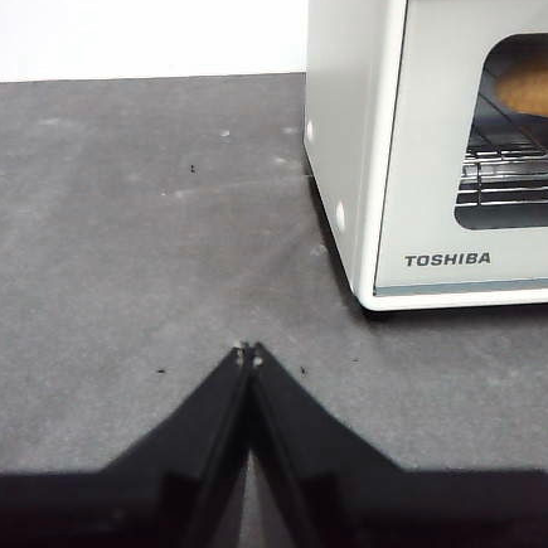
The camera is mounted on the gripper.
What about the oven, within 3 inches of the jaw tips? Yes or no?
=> No
